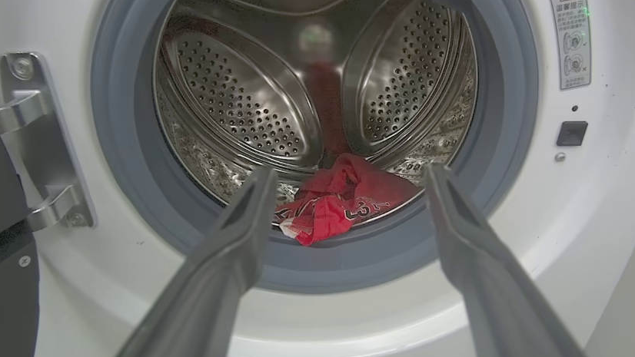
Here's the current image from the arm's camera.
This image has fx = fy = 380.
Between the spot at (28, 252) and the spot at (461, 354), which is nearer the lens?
spot at (28, 252)
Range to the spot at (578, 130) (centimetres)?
29.2
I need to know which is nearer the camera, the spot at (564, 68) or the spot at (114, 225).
spot at (564, 68)
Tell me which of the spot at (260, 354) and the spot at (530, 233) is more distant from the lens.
spot at (260, 354)
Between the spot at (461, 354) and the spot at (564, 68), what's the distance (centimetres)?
31.3
